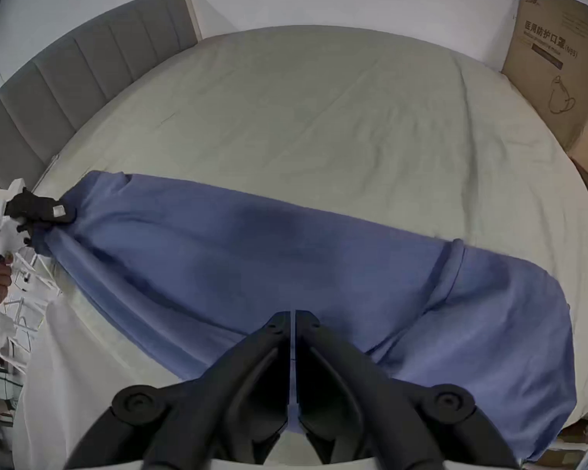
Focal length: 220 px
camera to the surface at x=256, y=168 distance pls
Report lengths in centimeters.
22.8 centimeters

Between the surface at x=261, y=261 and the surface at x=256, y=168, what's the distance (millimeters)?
110 millimeters

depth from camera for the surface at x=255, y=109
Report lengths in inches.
11.4 inches

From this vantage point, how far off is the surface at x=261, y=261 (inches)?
6.8 inches

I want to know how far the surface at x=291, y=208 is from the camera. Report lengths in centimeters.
19.2 centimeters

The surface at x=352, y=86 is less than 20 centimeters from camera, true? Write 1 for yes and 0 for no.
0

